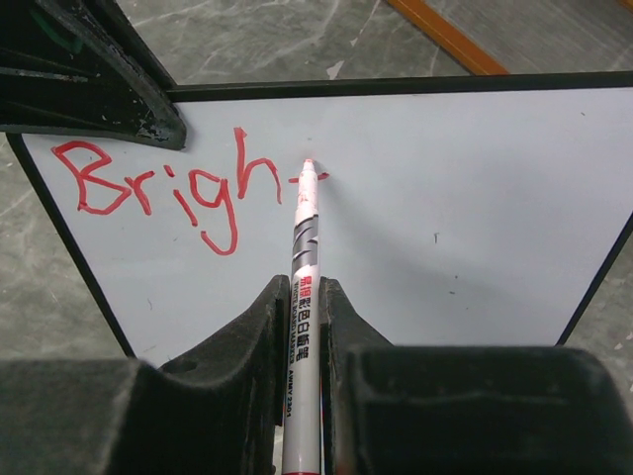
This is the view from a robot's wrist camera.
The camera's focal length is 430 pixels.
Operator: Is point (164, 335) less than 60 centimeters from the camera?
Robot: Yes
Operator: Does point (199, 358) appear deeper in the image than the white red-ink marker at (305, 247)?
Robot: No
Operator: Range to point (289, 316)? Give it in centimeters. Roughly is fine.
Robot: 14 centimeters
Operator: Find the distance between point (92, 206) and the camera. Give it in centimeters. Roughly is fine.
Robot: 20 centimeters
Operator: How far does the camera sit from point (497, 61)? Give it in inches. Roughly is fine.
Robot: 15 inches
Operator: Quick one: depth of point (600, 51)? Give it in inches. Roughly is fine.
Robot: 16 inches
